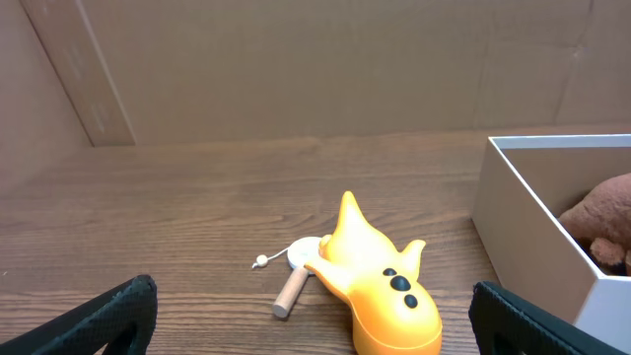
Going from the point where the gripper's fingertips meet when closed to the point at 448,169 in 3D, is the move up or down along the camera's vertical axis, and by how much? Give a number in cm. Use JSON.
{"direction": "up", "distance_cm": 4.8}

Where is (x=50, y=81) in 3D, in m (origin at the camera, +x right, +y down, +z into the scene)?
(-0.502, -0.184, 0.597)

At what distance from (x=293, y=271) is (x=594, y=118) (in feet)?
2.033

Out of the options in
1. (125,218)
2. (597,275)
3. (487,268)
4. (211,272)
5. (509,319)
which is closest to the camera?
(509,319)

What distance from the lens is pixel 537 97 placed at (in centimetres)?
55.9

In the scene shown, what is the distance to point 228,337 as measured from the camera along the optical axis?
10.57 inches

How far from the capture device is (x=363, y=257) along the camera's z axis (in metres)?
0.258

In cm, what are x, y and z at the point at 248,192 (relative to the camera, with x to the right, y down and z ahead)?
(-9.8, 2.0, 46.4)

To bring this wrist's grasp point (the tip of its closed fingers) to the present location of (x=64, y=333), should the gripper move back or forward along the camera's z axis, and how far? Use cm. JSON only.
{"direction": "back", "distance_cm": 3.4}

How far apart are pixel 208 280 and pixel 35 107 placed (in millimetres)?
518

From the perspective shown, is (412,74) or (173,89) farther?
(173,89)

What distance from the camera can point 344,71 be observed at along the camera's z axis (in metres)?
0.555

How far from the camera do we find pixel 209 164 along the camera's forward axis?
0.555 m

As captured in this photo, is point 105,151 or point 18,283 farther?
point 105,151

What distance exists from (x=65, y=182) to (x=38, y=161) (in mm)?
93

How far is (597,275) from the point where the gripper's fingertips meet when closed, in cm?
17.2

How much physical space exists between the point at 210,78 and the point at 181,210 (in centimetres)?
26.2

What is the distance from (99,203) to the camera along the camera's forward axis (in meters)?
0.471

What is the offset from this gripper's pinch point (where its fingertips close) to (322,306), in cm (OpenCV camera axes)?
(0.6, 8.1, 19.3)

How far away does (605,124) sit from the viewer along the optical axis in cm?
56.5

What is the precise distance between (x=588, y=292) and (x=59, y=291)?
1.471 feet

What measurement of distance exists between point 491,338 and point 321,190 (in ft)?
1.221

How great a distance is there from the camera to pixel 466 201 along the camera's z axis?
40.4 centimetres

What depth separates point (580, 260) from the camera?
7.22 inches

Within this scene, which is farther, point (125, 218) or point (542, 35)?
point (542, 35)

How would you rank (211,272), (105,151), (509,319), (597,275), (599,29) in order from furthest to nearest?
1. (105,151)
2. (599,29)
3. (211,272)
4. (597,275)
5. (509,319)

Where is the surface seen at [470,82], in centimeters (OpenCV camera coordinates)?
(26.7, -16.7, 55.3)
